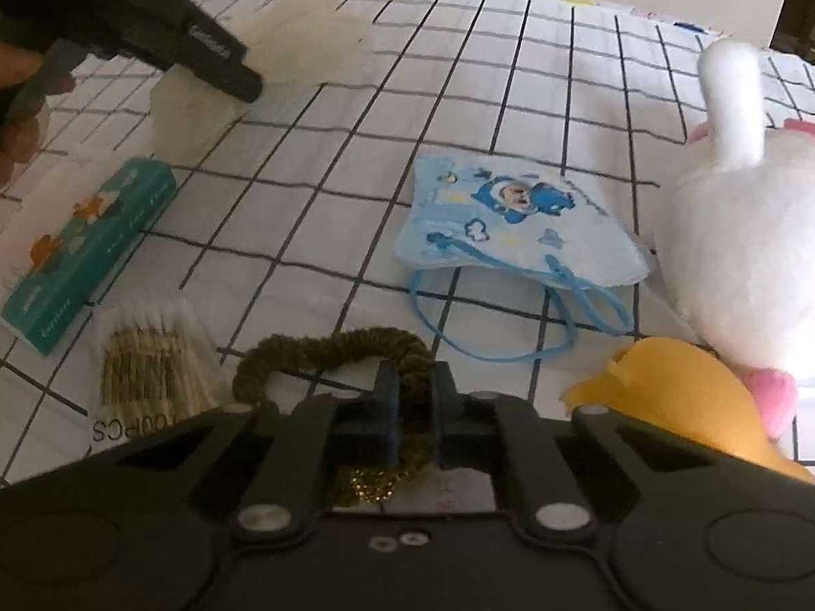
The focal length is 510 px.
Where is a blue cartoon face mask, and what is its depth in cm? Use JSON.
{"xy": [509, 225], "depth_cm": 21.0}
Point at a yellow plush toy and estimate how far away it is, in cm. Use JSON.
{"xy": [692, 403], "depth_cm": 13.1}
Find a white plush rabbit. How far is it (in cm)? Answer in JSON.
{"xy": [780, 252], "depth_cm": 13.0}
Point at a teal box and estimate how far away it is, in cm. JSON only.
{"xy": [87, 246], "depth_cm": 19.6}
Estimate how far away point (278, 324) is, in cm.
19.2
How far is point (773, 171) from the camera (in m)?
0.132
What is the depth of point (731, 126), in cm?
13.8
